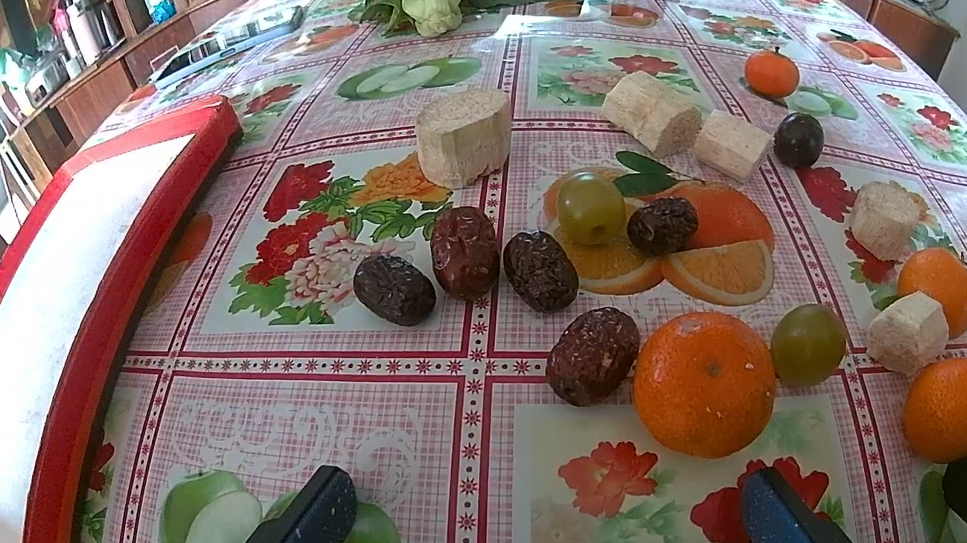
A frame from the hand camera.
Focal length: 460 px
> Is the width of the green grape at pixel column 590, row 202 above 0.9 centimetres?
Yes
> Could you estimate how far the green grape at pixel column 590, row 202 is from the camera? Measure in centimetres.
~14.2 centimetres
